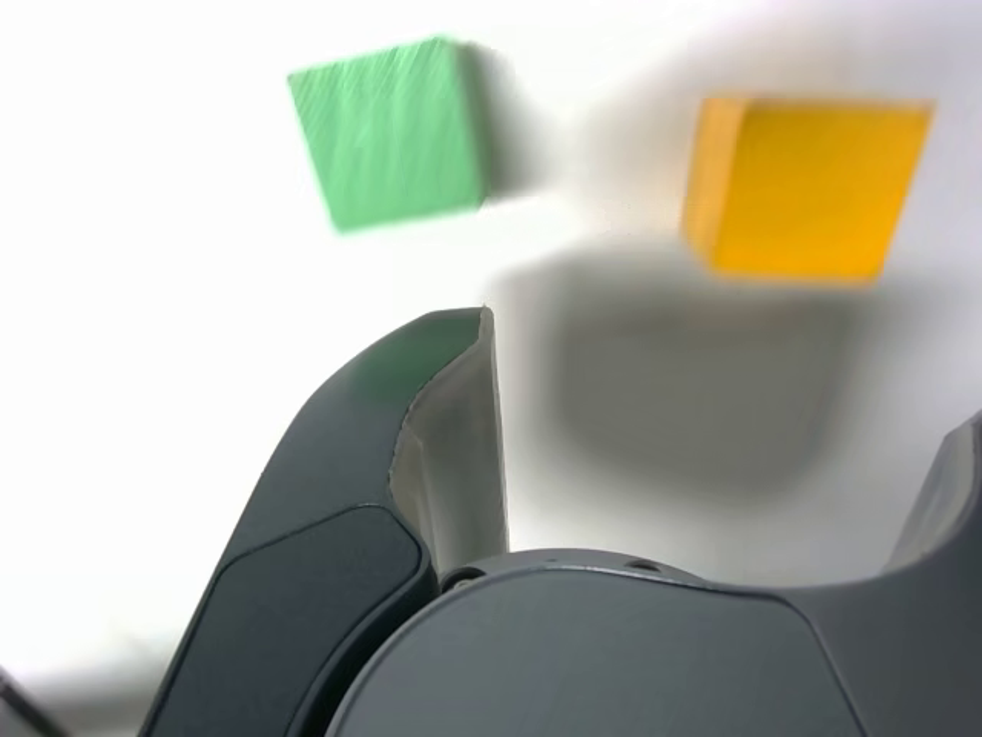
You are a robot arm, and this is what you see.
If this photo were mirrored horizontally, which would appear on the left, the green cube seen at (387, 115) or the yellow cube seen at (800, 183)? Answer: the yellow cube
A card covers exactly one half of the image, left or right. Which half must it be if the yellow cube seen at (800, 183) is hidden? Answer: right
